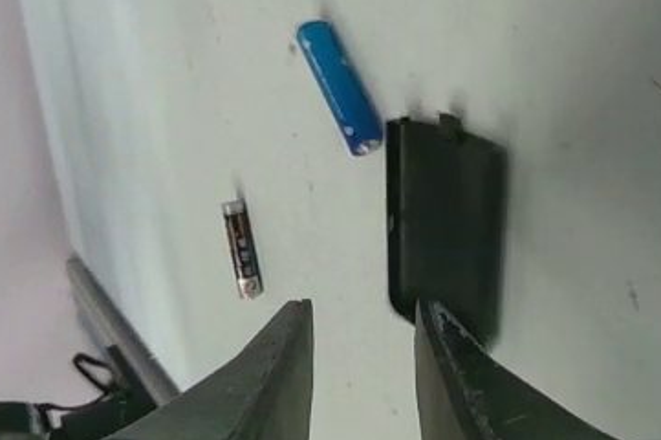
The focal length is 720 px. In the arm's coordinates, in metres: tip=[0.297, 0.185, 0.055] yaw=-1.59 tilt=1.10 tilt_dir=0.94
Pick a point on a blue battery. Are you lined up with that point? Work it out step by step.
Blue battery: pixel (346, 98)
Going straight down, the gripper lands at: (520, 269)
Error right in the image: about -0.064 m
Error up in the image: about 0.033 m
Image right, in the arm's axes = (cos(yaw), sin(yaw)) = (cos(-1.59), sin(-1.59)) = (-0.019, -1.000)
Image up, in the arm's axes = (-sin(yaw), cos(yaw)) = (1.000, -0.019)
Move = error right * image right + error up * image up = -0.064 * (-0.019, -1.000) + 0.033 * (1.000, -0.019) = (0.034, 0.063) m
New position = tip + move = (0.297, 0.185) + (0.034, 0.063) = (0.331, 0.248) m
Length of the move = sqrt(0.034^2 + 0.063^2) = 0.072 m
Lined up (within 0.02 m)? 0.072 >= 0.02, so no
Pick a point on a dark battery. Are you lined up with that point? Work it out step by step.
Dark battery: pixel (244, 259)
Going straight down, the gripper lands at: (520, 269)
Error right in the image: about -0.158 m
Error up in the image: about -0.050 m
Image right, in the arm's axes = (cos(yaw), sin(yaw)) = (cos(-1.59), sin(-1.59)) = (-0.019, -1.000)
Image up, in the arm's axes = (-sin(yaw), cos(yaw)) = (1.000, -0.019)
Move = error right * image right + error up * image up = -0.158 * (-0.019, -1.000) + (-0.050) * (1.000, -0.019) = (-0.047, 0.159) m
New position = tip + move = (0.297, 0.185) + (-0.047, 0.159) = (0.250, 0.344) m
Length of the move = sqrt((-0.047)^2 + 0.159^2) = 0.166 m
Lined up (within 0.02 m)? 0.166 >= 0.02, so no
